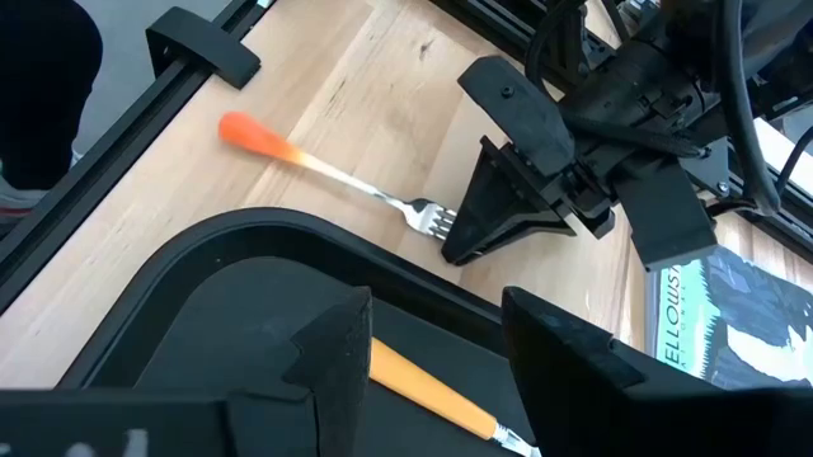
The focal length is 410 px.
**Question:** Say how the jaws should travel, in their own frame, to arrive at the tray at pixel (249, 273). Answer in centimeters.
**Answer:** left by 9 cm, down by 4 cm, forward by 10 cm

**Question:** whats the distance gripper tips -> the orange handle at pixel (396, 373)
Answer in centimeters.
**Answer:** 13 cm

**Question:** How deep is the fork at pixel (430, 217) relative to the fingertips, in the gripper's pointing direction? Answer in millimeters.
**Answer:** 164 mm

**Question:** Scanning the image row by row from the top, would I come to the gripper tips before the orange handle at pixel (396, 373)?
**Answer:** yes

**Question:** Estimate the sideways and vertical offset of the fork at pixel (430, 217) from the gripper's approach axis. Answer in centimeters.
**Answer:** right by 1 cm, down by 3 cm

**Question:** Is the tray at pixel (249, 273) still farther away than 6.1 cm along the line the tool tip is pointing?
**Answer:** yes

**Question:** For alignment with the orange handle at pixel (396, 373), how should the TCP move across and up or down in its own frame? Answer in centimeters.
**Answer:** left by 1 cm, down by 9 cm

